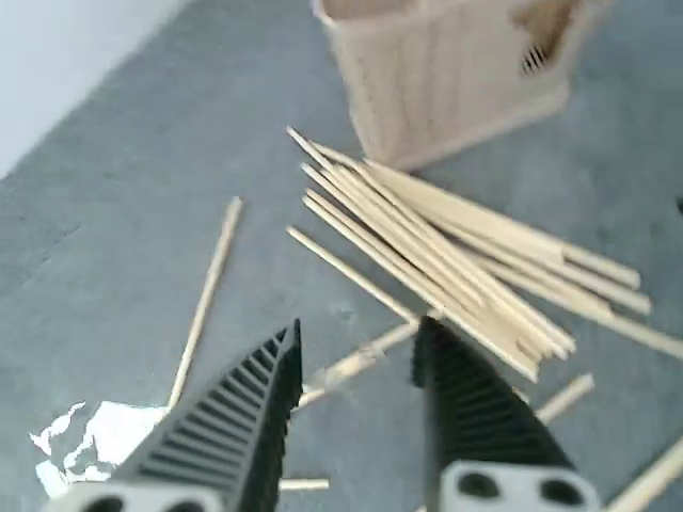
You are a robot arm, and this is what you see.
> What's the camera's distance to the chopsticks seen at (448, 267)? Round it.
31 centimeters
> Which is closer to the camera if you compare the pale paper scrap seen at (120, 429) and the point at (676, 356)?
the point at (676, 356)
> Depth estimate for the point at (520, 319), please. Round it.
30 centimeters
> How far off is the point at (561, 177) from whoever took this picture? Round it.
32 centimeters
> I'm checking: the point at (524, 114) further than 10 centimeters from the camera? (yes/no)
yes
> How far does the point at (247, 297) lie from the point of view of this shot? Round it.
35 centimeters
